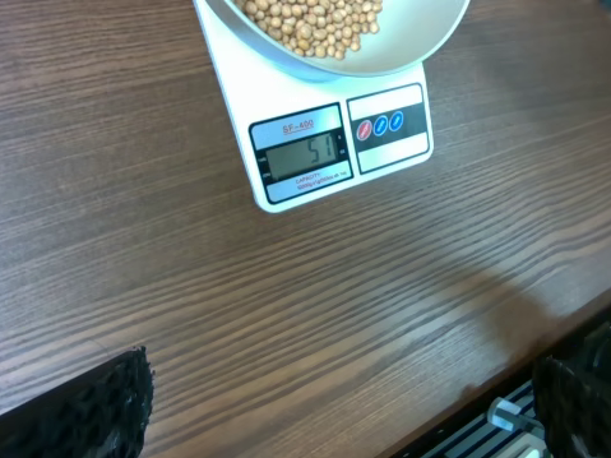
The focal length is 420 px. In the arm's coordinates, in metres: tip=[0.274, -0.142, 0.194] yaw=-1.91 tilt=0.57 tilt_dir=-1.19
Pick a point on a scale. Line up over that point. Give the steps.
Scale: pixel (333, 133)
Going straight down, the gripper lands at: (218, 252)
Gap right in the image ~ 0.076 m
Gap up in the image ~ 0.084 m
Image right, in the arm's axes = (cos(yaw), sin(yaw)) = (cos(-1.91), sin(-1.91)) = (-0.333, -0.943)
Image up, in the arm's axes = (-sin(yaw), cos(yaw)) = (0.943, -0.333)
Move = gap right * image right + gap up * image up = 0.076 * (-0.333, -0.943) + 0.084 * (0.943, -0.333) = (0.054, -0.100) m
Goal = tip + move = (0.274, -0.142) + (0.054, -0.100) = (0.328, -0.242) m
Length of the move = sqrt(0.054**2 + (-0.100)**2) = 0.114 m
Lined up before the move (within 0.02 m)? 0.114 >= 0.02, so no
